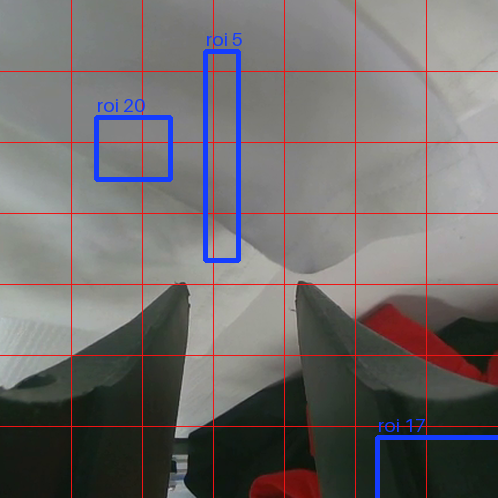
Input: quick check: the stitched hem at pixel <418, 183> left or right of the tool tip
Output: Right.
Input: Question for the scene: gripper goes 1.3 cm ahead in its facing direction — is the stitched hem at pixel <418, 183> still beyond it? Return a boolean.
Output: True
